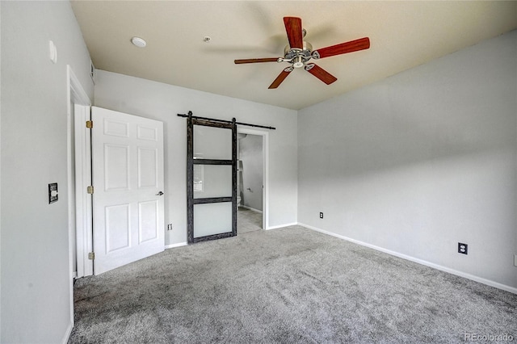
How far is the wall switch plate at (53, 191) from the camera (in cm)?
136.7
